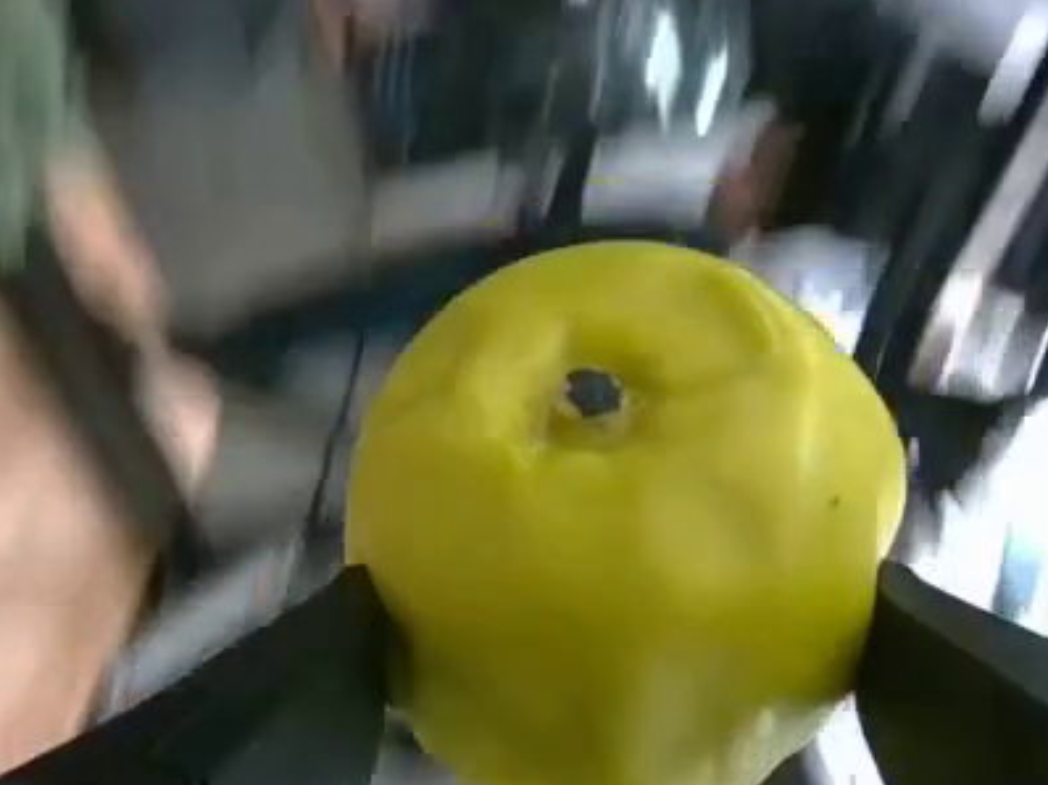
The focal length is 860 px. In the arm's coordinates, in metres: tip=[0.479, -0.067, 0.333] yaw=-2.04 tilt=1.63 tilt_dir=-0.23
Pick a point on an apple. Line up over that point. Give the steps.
Apple: pixel (620, 525)
Going straight down, the gripper lands: left of the image
Offset right in the image ~ -0.014 m (measured in the arm's xy plane; from this camera angle, the point appears right of the landing spot)
Offset up in the image ~ -0.023 m
Image right, in the arm's axes = (cos(yaw), sin(yaw)) = (cos(-2.04), sin(-2.04)) = (-0.452, -0.892)
Image up, in the arm's axes = (-sin(yaw), cos(yaw)) = (0.892, -0.452)
Move = offset right * image right + offset up * image up = -0.014 * (-0.452, -0.892) + (-0.023) * (0.892, -0.452) = (-0.014, 0.023) m
Goal = tip + move = (0.479, -0.067) + (-0.014, 0.023) = (0.465, -0.044) m
Length of the move = sqrt((-0.014)**2 + 0.023**2) = 0.027 m
Lined up before moving (within 0.02 m)? 0.027 >= 0.02, so no
